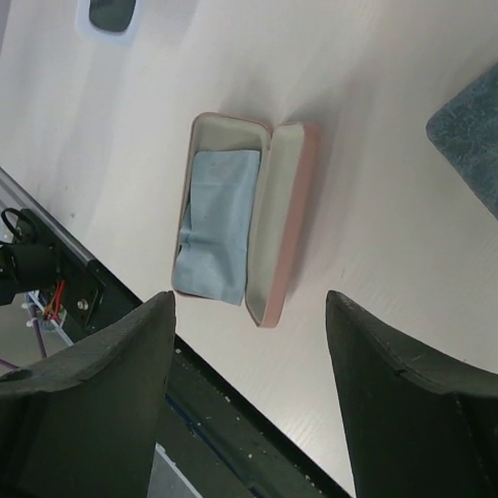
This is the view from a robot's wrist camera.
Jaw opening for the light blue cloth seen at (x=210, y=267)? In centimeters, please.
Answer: 6 centimeters
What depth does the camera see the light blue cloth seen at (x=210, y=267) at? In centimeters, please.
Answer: 37 centimeters
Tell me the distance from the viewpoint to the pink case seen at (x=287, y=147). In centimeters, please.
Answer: 31 centimeters
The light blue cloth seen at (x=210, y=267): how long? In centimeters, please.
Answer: 13 centimeters
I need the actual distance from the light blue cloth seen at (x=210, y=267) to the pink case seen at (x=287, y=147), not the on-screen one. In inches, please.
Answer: 5 inches
